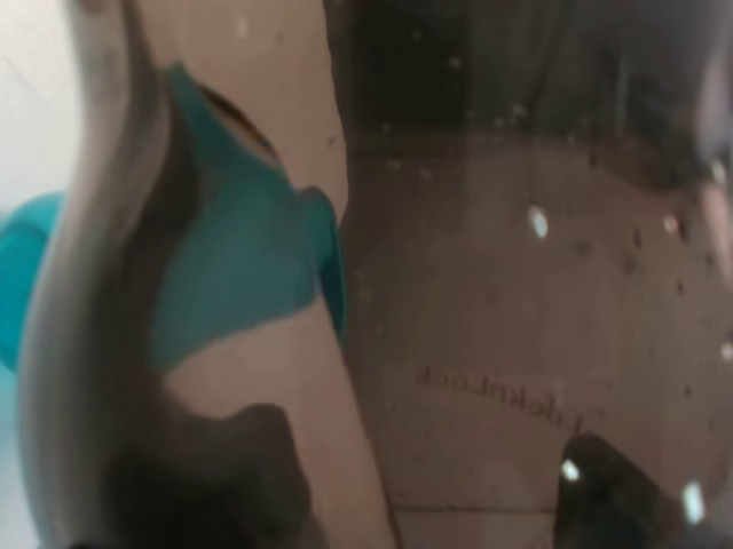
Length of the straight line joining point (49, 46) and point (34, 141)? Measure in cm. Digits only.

3.3

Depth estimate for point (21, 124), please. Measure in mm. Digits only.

231

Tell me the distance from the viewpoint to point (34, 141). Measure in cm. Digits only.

23.6

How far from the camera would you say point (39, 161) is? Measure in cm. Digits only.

23.8

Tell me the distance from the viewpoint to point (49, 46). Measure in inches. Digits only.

9.4

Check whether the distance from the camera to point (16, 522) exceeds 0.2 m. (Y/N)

Y

